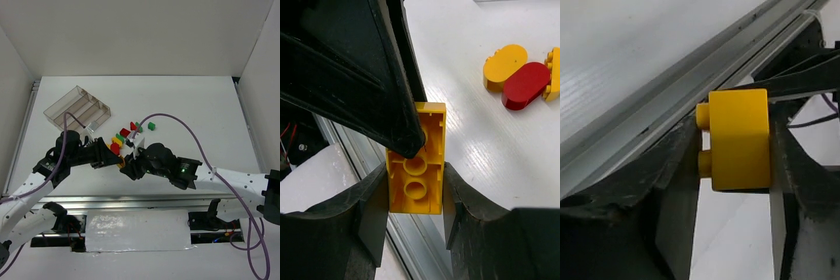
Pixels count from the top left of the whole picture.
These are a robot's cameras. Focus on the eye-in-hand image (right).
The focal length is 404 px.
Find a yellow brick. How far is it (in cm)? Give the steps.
Position in the image: (739, 138)
Opposite edges: (731, 90), (737, 191)
Apparent span = √((737 - 731)² + (191 - 90)²) = 101 px
True span ≈ 3.3 cm
Depth = focal length · true span / apparent span = 404 · 3.3 / 101 = 13.2 cm
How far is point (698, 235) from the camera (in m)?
0.440
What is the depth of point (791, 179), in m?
0.088
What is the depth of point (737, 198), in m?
0.499
